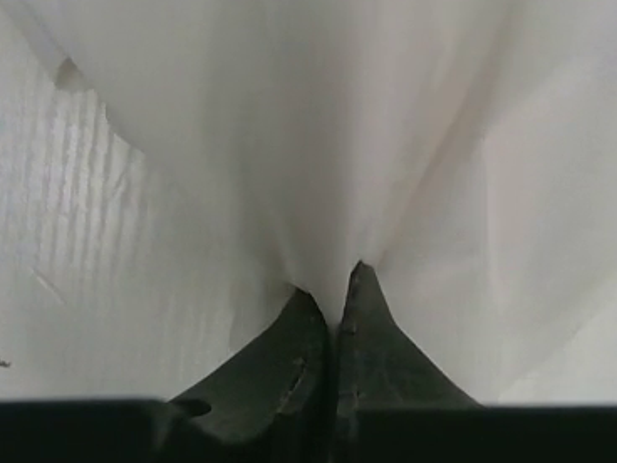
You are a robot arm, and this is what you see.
Where along the depth axis is the surface at x=361, y=187, counting from the camera?
(a) 5.8 inches
(b) 2.7 inches
(c) 12.3 inches
-> (a) 5.8 inches
At what distance from the camera does the surface at x=264, y=368 appear?
(a) 3.5 inches
(b) 0.4 inches
(c) 1.6 inches
(d) 0.8 inches
-> (a) 3.5 inches
Along the viewing direction, how far away is the surface at x=88, y=187?
(a) 6.0 inches
(b) 9.5 inches
-> (a) 6.0 inches
What depth would a depth sensor at the camera report for the surface at x=186, y=378?
(a) 12.5 inches
(b) 3.6 inches
(c) 6.7 inches
(d) 23.2 inches
-> (c) 6.7 inches
Does the surface at x=15, y=220 fall at a range of less than 12 inches from the camera?
(a) No
(b) Yes
-> (b) Yes
What's the distance to the surface at x=589, y=262 from the camera position?
(a) 1.7 inches
(b) 3.3 inches
(c) 6.3 inches
-> (c) 6.3 inches
please estimate depth for the surface at x=82, y=124
(a) 9.0 inches
(b) 5.8 inches
(c) 14.2 inches
-> (b) 5.8 inches
